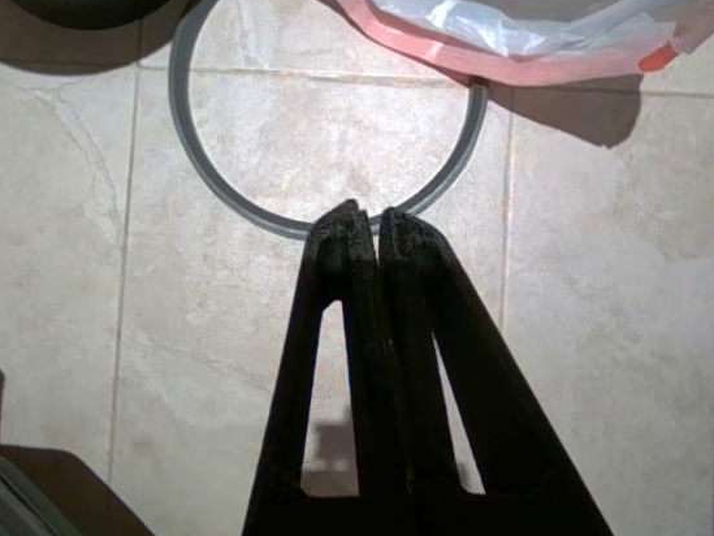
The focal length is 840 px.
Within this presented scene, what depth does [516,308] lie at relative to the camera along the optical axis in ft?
2.201

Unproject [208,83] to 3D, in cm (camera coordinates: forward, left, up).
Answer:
(67.8, 12.2, 14.9)

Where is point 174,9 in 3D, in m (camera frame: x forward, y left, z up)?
(0.680, 0.150, 0.211)

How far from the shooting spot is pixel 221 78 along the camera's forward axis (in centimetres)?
67.8

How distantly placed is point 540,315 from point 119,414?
343mm

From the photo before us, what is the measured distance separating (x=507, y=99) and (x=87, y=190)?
13.61 inches

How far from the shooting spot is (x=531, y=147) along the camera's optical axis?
67.6 centimetres

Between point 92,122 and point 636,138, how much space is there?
17.16 inches

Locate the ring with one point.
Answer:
(207, 148)

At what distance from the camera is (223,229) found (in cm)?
67.2

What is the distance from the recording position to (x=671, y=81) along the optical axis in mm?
679

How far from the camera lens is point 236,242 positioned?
2.205 ft

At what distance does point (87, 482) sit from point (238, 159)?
0.285 metres

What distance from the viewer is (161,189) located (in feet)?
2.211

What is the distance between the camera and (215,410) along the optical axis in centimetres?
66.5
